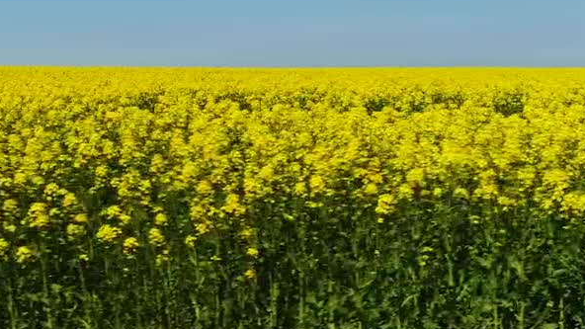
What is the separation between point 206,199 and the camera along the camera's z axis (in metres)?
5.90

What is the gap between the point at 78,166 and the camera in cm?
755

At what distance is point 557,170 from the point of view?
656cm

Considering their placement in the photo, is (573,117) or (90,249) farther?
(573,117)

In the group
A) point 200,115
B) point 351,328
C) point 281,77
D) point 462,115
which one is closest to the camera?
point 351,328

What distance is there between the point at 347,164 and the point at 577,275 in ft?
7.04

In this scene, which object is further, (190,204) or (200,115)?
(200,115)

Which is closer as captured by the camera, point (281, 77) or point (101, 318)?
point (101, 318)

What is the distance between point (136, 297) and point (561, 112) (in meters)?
9.79

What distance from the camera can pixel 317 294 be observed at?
5334mm

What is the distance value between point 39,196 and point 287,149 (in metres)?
2.33

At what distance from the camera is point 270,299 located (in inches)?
212

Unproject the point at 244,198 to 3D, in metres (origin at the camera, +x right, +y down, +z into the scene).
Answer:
(-0.35, 0.25, 6.12)

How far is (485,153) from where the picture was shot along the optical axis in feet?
25.3

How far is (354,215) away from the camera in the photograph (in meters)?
6.04

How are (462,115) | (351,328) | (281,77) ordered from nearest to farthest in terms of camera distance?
(351,328)
(462,115)
(281,77)

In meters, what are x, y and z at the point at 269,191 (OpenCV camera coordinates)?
(-0.17, 0.20, 6.07)

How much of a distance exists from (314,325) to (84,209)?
2218mm

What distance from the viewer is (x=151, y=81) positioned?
83.8ft

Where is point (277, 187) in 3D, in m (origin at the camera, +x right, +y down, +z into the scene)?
(-0.12, 0.18, 6.42)

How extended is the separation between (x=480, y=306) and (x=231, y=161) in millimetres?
2810

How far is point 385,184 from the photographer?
22.0 ft

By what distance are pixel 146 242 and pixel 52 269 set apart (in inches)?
26.5
